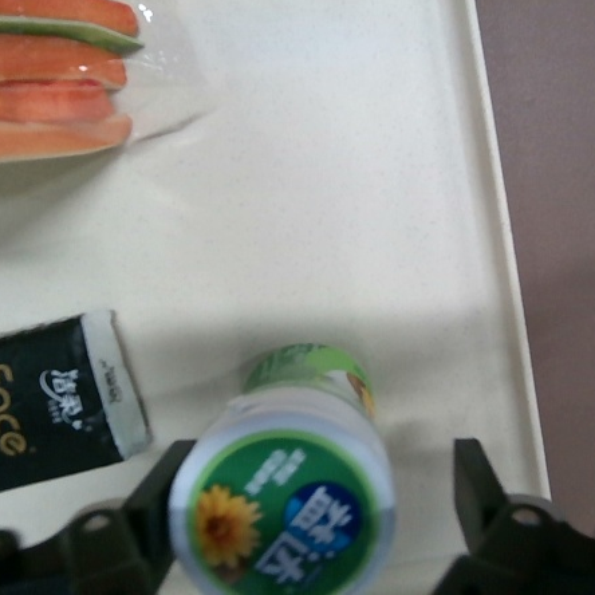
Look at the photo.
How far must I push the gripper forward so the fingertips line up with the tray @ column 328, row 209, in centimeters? I'd say 5.3 centimeters.
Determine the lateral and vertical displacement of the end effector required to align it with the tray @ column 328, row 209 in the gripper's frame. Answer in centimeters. Move the gripper 0.4 centimeters left and 7.2 centimeters up.
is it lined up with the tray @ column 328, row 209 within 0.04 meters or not no
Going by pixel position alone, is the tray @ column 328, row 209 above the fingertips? Yes.
